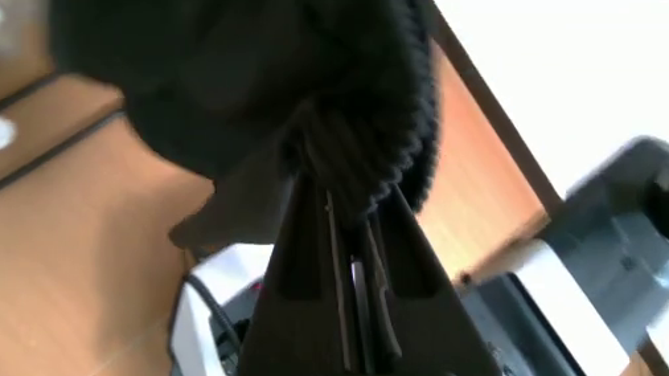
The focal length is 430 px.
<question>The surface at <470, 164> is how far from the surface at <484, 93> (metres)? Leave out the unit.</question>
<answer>0.25</answer>
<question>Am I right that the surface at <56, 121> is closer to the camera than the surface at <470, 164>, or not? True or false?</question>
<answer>true</answer>
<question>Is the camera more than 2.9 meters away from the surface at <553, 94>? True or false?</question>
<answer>false</answer>
